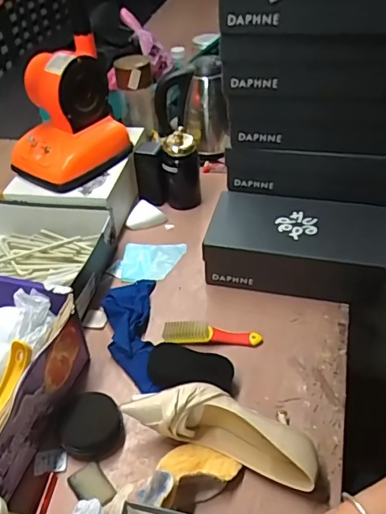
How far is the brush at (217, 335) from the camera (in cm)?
77.4
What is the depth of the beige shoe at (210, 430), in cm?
63.4
